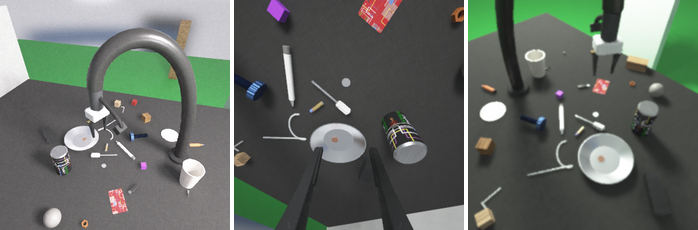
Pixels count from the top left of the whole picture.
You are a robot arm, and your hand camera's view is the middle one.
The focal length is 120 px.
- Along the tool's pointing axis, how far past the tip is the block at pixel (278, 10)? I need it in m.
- That'd be 0.183 m.
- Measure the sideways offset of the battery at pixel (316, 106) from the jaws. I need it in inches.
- 3.2 in left, more or less.
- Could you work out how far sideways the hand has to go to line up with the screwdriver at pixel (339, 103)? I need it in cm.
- It comes to 2.1 cm left.
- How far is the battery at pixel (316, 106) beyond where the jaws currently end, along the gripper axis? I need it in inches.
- Estimated 7.4 in.
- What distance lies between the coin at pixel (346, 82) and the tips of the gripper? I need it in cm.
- The fingertips are 19.6 cm from the coin at pixel (346, 82).
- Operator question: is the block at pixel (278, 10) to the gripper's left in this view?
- Yes
